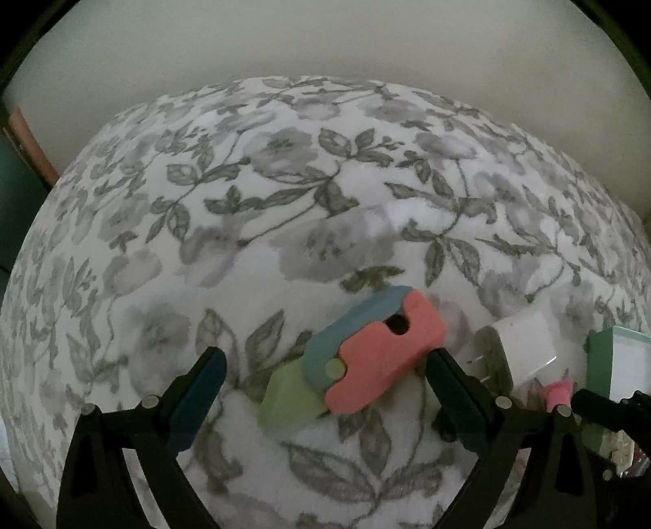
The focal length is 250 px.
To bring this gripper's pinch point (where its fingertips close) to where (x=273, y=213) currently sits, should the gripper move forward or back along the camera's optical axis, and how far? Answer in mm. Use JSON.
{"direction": "forward", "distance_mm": 36}

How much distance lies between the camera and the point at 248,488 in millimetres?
97

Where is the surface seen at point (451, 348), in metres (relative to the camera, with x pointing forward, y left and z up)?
(0.126, -0.072, -0.040)

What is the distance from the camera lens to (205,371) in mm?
91

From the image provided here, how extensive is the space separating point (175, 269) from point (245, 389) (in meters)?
0.095

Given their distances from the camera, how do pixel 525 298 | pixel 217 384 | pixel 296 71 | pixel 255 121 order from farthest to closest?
1. pixel 296 71
2. pixel 255 121
3. pixel 525 298
4. pixel 217 384

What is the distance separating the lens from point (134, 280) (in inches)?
5.87

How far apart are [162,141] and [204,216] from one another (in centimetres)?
17.4

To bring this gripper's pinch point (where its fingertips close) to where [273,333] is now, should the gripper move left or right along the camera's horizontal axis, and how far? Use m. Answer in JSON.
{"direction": "left", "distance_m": 0.028}

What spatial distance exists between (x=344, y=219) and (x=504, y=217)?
0.437ft

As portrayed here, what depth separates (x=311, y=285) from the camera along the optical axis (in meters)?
0.143

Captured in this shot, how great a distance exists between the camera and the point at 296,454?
10.7cm

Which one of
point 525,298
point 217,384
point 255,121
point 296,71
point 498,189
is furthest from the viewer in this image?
point 296,71

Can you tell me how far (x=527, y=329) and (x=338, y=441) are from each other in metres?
0.118

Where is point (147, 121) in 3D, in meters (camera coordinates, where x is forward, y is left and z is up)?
(0.263, 0.282, 0.252)

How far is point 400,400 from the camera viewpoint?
11.7 cm

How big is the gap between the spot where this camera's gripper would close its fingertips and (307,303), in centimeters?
2.5

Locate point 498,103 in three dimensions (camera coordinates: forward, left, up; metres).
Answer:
(0.243, -0.271, 0.274)

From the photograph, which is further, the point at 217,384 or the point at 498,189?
the point at 498,189

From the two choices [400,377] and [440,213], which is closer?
[400,377]

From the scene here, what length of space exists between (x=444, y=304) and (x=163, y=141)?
336 millimetres

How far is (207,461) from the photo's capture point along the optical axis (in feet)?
0.336

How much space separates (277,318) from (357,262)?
57mm

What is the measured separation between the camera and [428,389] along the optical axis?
0.119m

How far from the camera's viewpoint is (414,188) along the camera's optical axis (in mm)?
172

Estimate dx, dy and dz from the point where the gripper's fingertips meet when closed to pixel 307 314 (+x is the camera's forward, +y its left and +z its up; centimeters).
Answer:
(0.7, 0.9, 1.5)

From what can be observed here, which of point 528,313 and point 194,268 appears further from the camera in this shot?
point 194,268
